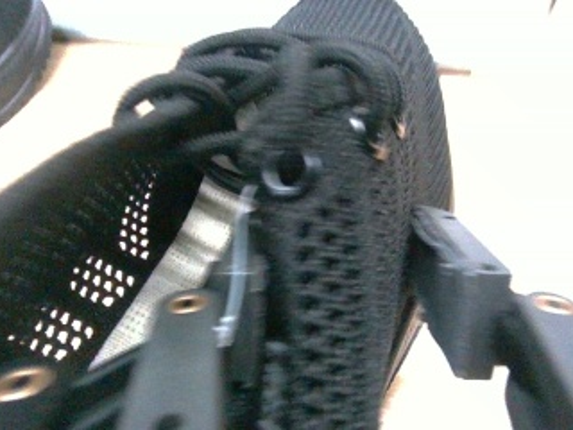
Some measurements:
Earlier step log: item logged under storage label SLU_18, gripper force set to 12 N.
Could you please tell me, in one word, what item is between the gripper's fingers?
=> Shoe
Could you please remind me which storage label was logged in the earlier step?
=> The storage label logged earlier was SLU_18.
Please tell me whether point column 529, row 323 or point column 548, row 171 is farther from the camera.
=> Point column 548, row 171, by depth.
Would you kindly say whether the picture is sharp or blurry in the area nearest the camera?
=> The area nearest the camera looks blurry.
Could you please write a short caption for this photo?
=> A close-up from a gripper camera shows dark mesh fabric with cords and eyelets on a pale surface.
Tell me the distance between the camera and the point at pixel column 335, row 269.
=> Its depth is about 76 millimeters.
Report the depth value at point column 276, row 289.
=> Maybe 77 millimeters.
